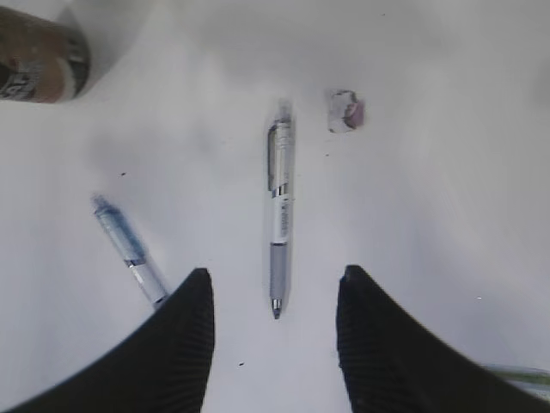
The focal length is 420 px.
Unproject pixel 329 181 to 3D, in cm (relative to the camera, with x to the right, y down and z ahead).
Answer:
(3.6, -0.6, 28.2)

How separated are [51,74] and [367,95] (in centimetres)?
21.2

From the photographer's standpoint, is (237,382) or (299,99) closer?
(299,99)

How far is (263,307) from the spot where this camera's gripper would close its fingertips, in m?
0.196

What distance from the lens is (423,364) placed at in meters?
0.072

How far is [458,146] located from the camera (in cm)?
25.9

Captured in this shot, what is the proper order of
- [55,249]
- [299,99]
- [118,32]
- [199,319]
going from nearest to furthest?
[199,319]
[299,99]
[118,32]
[55,249]

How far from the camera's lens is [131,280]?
1.093 feet

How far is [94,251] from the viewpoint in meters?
0.340

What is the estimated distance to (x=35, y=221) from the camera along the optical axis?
354 millimetres

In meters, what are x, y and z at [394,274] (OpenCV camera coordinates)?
(0.077, 0.056, 0.278)

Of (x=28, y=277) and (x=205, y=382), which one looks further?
(x=28, y=277)

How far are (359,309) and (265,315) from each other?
22.4 cm

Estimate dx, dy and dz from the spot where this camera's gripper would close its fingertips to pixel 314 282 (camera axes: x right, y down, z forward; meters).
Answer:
(0.027, 0.039, 0.173)

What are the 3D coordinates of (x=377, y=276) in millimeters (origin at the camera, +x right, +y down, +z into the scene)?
(67, 58, 282)

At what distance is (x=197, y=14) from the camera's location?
29.4cm

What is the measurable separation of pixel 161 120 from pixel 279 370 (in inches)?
7.97

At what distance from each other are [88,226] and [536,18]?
1.106 feet

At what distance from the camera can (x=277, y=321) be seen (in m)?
0.305

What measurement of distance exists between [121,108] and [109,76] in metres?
0.026

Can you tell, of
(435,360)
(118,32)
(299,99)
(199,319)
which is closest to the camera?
(435,360)

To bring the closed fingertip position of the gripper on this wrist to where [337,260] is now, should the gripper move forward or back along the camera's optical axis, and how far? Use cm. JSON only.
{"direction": "forward", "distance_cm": 16.6}

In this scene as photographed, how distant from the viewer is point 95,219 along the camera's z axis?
13.24 inches

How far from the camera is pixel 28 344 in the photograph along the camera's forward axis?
37.0 centimetres

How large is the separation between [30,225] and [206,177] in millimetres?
168

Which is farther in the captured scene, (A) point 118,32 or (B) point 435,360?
(A) point 118,32

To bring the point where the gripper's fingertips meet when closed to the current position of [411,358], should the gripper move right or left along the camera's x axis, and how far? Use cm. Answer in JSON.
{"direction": "right", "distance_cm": 2.5}
